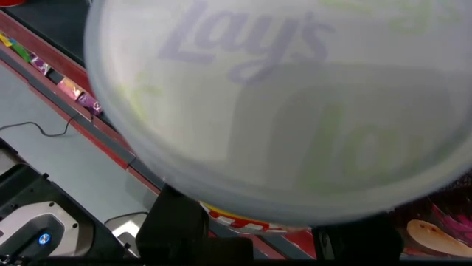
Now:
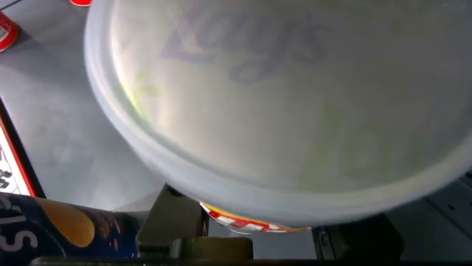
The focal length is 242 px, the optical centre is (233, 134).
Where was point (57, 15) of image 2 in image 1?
out of view
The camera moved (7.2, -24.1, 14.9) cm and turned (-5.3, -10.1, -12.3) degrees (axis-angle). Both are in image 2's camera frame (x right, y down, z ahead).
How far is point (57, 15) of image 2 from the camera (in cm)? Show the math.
Match in image 1: out of view, so can't triangulate
Depth by eye ~ 35.5 cm
